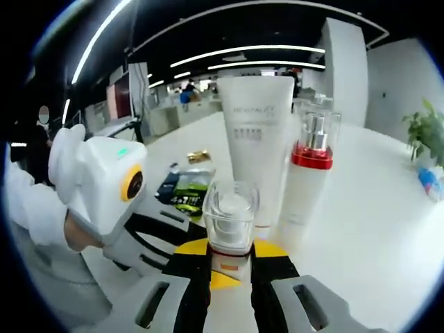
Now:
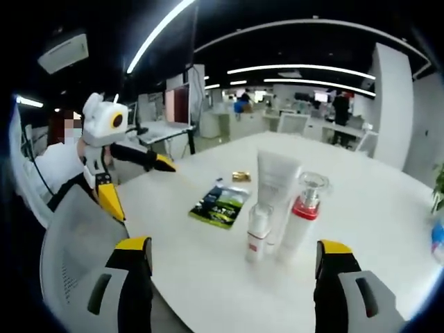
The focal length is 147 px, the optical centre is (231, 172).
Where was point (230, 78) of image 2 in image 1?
[174, 72]
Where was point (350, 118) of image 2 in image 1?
[300, 91]
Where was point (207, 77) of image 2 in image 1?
[151, 74]
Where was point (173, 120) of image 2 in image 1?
[116, 117]
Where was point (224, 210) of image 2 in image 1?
[186, 198]
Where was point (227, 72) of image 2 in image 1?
[171, 66]
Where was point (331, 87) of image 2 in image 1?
[279, 64]
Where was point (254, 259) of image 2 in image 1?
hidden
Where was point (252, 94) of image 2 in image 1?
[197, 84]
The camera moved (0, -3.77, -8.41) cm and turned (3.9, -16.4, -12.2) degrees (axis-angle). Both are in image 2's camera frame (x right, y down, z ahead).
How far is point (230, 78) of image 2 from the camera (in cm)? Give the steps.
Match in image 1: (174, 72)
Lens distortion: too large to triangulate
Estimated depth ≈ 449.9 cm
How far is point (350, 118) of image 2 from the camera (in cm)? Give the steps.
Match in image 1: (300, 91)
Lens distortion: too large to triangulate
Estimated depth ≈ 250.1 cm
